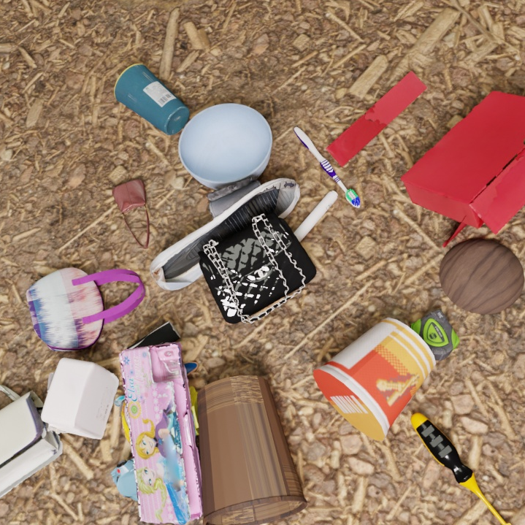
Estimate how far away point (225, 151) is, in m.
1.050
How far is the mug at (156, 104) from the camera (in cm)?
115.7
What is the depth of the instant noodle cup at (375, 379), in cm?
89.3
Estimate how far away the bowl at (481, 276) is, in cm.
96.6
